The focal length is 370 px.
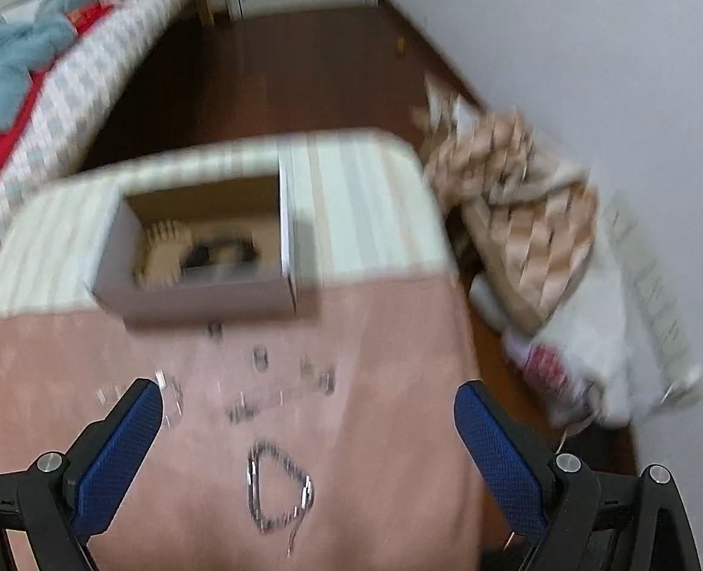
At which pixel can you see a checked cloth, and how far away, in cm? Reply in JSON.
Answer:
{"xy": [522, 194], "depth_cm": 70.4}

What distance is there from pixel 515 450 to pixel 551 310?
656 millimetres

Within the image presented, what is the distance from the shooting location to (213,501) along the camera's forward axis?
0.824 feet

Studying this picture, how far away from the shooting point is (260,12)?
71.79 inches

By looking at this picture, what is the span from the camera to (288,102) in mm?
1252

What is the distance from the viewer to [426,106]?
1.256 metres

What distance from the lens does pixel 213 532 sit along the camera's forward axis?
23.8 cm

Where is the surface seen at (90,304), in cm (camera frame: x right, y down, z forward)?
(-28.2, 2.3, 33.4)

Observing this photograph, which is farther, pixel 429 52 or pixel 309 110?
pixel 429 52

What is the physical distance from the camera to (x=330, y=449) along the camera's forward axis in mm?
279

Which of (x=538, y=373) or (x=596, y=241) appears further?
(x=596, y=241)

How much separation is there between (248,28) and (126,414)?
2.225 meters

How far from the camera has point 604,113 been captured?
59.9cm

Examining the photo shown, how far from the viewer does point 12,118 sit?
457 millimetres

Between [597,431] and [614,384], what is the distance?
22.1cm

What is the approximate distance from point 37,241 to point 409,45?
5.778 feet

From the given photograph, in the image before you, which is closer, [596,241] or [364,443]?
[364,443]

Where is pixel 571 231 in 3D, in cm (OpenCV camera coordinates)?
(44.2, -10.4, 64.6)
